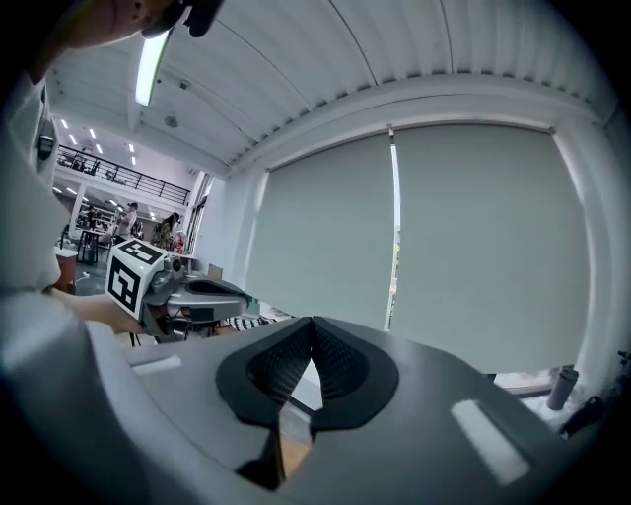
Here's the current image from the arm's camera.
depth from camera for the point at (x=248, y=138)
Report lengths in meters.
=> about 1.8m
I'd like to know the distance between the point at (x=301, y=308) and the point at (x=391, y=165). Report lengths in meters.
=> about 1.5m
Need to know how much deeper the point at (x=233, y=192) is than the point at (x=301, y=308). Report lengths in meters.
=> about 0.9m
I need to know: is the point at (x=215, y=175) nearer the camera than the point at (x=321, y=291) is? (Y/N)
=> N
